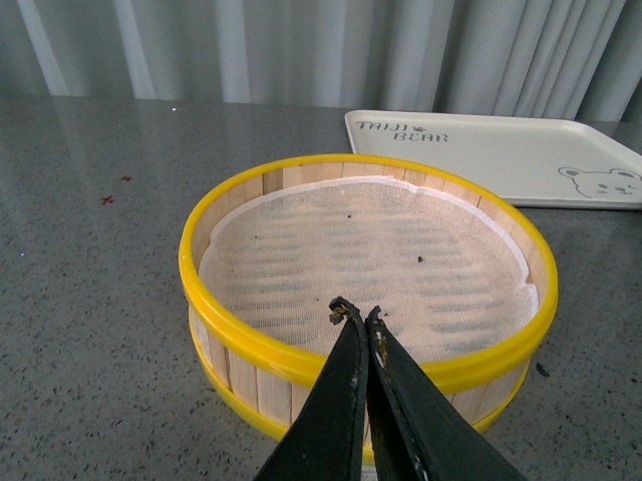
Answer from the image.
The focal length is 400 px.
1. How far from the camera would you say the spot at (168,81) is?
A. 980 mm B. 664 mm
B
2. How far does the camera sit from the spot at (614,96)?
A. 683 mm B. 376 mm
A
3. which is nearer, the spot at (156,175) or the spot at (486,306)
A. the spot at (156,175) B. the spot at (486,306)
B
4. What distance separates the spot at (102,49) from the camera?
A. 245 mm B. 649 mm C. 151 mm D. 399 mm
B
5. What's the straight distance from the spot at (614,96) over to the spot at (102,49)?
A. 1876 mm B. 865 mm
B
6. Guess how far the spot at (605,104) is from the lens.
A. 695 mm B. 465 mm
A
7. the camera and the spot at (455,109) less than 500 mm apart?
A. No B. Yes
A
